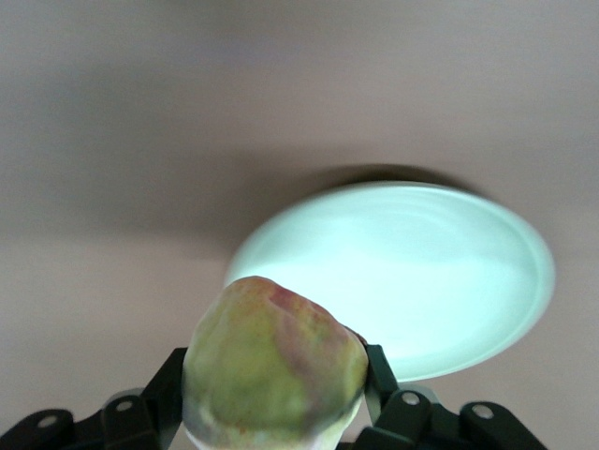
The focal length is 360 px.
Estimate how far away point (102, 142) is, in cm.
21.9
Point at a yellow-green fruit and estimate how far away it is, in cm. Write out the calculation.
Pixel: (275, 369)
Edges: (184, 361), (366, 365)
Apparent span = sqrt((366 - 184)**2 + (365 - 361)**2) = 182 px
True span ~ 6.9 cm
Depth = focal length * true span / apparent span = 360 * 6.9 / 182 = 13.6 cm
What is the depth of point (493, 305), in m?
0.275
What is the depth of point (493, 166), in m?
0.215
